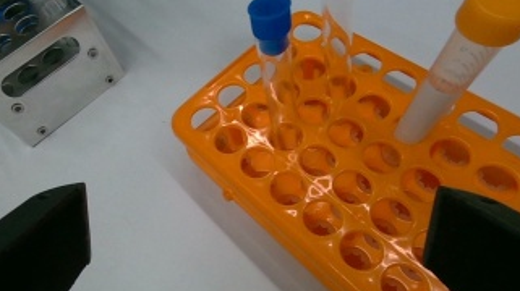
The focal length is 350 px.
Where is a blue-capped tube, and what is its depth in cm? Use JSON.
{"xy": [340, 60], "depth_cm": 19.5}
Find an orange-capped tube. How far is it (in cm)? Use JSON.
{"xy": [504, 2], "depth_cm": 10.6}
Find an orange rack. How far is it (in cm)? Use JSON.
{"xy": [336, 191], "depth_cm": 17.6}
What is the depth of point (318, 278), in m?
0.188
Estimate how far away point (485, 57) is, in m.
0.120
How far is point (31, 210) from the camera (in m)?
0.077
